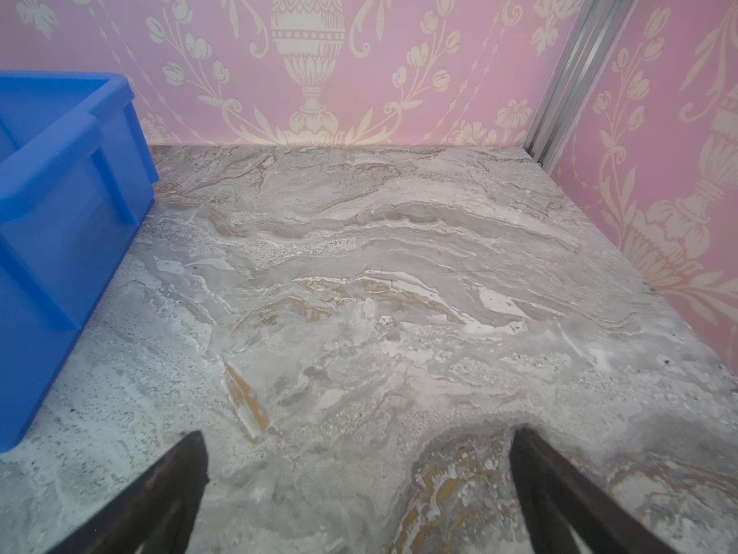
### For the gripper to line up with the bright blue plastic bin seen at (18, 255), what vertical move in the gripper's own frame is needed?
up: 28 mm

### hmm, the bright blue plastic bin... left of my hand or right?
left

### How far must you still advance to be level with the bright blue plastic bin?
73 mm

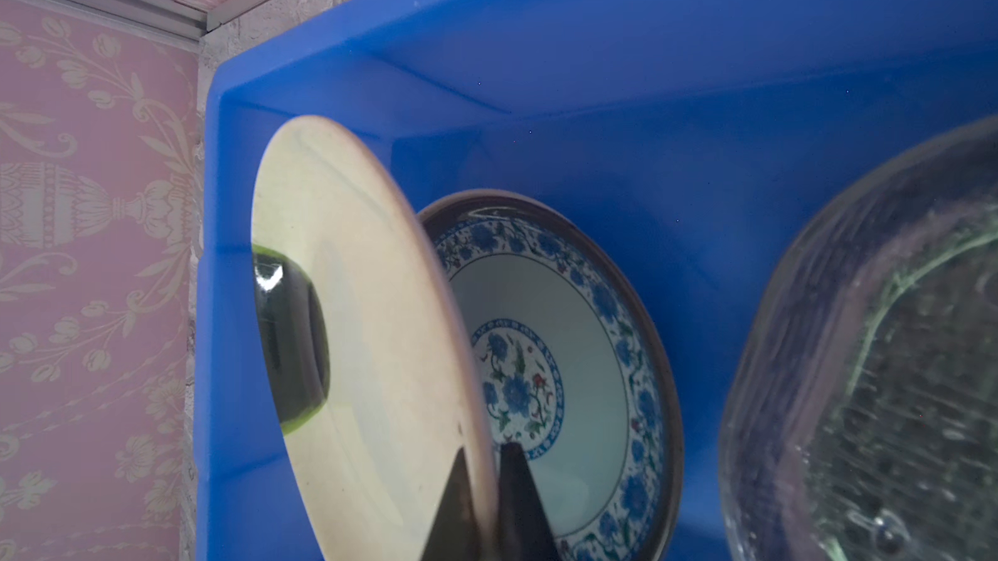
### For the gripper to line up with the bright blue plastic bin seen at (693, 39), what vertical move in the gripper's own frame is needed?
up: 80 mm

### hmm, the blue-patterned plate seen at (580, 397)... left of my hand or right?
right

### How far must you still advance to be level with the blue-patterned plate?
54 mm

